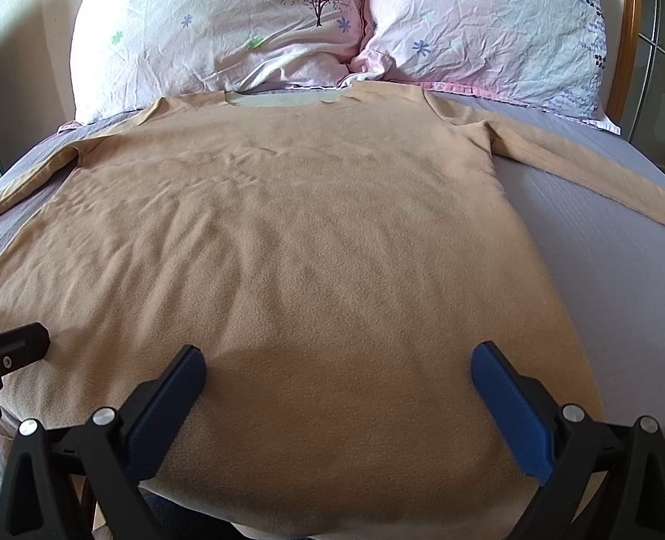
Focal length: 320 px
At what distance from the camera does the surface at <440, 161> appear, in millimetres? 229 millimetres
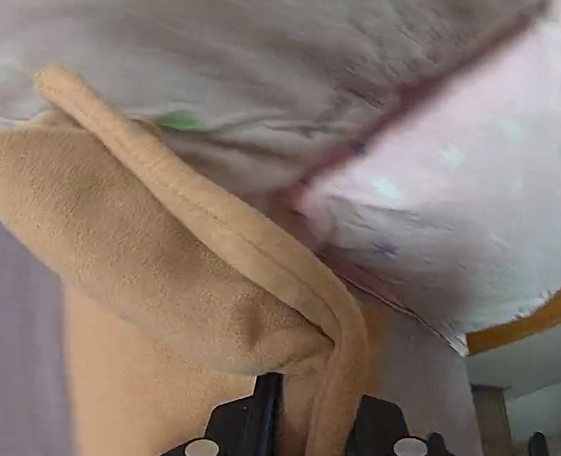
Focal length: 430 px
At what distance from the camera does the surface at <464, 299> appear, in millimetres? 490 millimetres
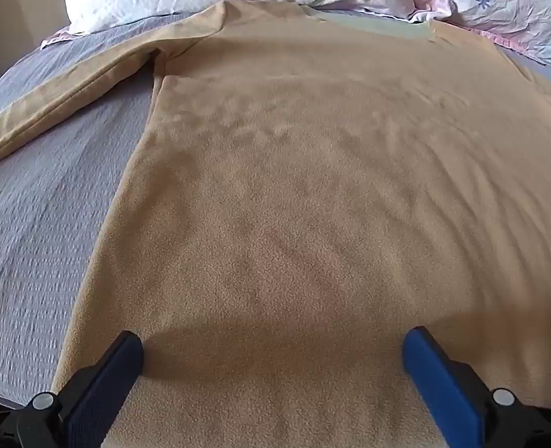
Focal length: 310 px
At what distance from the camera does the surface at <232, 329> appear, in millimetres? 109 millimetres
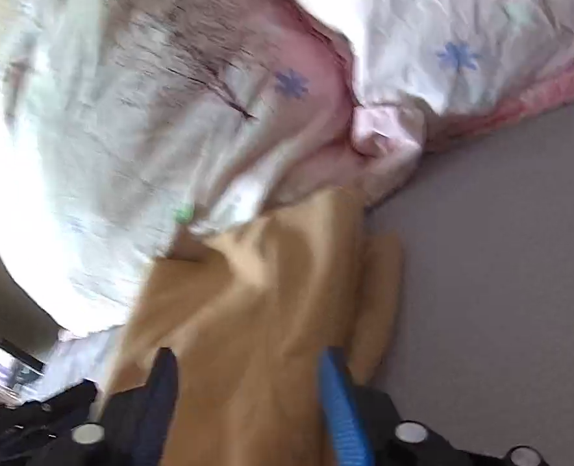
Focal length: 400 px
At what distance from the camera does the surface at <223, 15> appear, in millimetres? 251 millimetres
